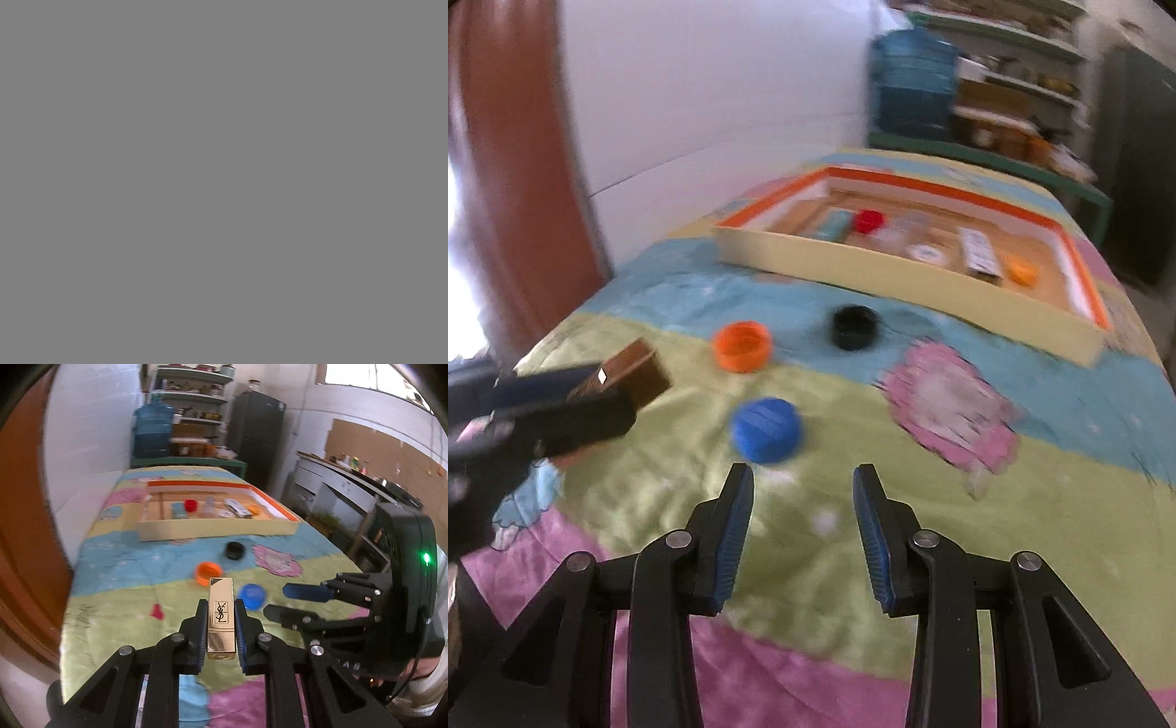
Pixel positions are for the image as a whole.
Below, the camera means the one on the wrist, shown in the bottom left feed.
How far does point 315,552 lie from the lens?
0.981 feet

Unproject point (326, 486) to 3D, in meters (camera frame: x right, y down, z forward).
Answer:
(0.914, -0.630, 1.195)

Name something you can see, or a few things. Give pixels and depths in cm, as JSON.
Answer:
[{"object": "blue cap", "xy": [252, 596], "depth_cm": 17.8}, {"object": "gold lipstick case", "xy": [220, 610], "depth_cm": 11.0}]

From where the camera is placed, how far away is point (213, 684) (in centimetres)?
11.3

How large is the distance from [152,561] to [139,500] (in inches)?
8.91

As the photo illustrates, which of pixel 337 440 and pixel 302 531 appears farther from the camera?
pixel 337 440

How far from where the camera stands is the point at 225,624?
0.339 feet

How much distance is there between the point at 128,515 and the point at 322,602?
34.4cm

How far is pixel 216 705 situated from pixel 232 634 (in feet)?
0.23

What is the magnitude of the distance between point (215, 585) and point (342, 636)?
0.10 m

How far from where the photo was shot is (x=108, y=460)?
0.35 m

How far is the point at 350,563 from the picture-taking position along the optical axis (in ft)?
0.97

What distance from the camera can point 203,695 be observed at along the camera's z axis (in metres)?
0.10

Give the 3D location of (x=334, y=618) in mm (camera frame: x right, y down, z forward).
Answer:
(148, 77, 181)

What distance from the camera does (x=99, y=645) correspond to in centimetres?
11.2

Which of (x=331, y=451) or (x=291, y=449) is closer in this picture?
(x=331, y=451)

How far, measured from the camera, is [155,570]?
0.648 feet

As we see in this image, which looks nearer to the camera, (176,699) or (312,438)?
(176,699)
